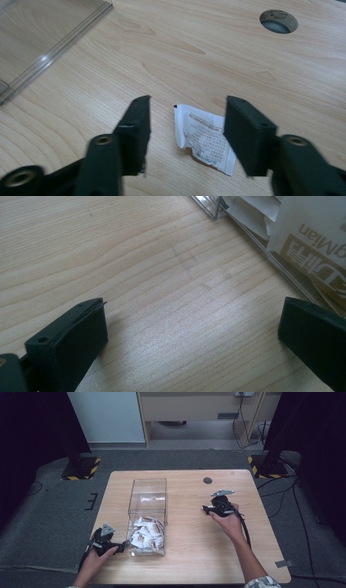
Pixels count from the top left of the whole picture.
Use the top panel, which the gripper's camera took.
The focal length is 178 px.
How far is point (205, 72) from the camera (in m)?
0.20
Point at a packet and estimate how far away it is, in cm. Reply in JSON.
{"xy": [204, 138], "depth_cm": 16.4}
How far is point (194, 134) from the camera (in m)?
0.16
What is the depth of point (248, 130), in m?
0.08
